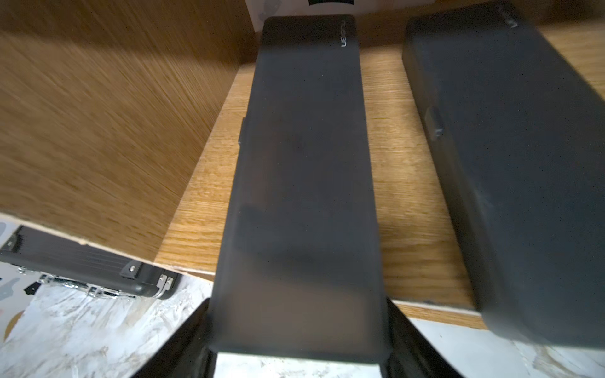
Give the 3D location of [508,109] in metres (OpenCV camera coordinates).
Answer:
(0.106, -0.037, 0.107)

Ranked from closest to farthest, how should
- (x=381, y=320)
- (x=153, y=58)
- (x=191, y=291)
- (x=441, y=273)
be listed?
(x=381, y=320) → (x=441, y=273) → (x=153, y=58) → (x=191, y=291)

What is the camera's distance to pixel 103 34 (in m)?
0.104

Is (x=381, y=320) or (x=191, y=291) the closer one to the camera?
(x=381, y=320)

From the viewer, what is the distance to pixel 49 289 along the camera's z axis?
35.4cm

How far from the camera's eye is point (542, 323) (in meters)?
0.070

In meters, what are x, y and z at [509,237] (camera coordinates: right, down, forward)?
(0.082, 0.018, 0.082)

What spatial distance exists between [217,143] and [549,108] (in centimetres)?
20.2

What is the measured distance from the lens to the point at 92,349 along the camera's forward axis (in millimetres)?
292

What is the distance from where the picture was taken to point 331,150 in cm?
10.4

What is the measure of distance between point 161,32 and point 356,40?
126 mm

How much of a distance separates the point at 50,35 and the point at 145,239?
9.7 cm

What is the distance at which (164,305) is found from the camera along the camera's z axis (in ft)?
0.985

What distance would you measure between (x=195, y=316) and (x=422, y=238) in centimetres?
11.0

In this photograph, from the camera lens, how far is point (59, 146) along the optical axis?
90 mm

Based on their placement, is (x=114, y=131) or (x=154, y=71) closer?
(x=114, y=131)

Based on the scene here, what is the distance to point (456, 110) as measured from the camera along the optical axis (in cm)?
11.5

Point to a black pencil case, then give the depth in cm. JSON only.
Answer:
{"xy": [304, 164], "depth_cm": 10.3}
